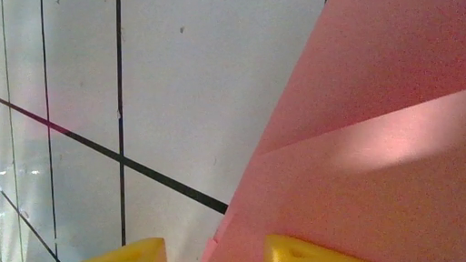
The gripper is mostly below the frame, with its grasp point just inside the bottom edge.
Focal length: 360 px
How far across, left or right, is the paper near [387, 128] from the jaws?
That's 0.03 m right.
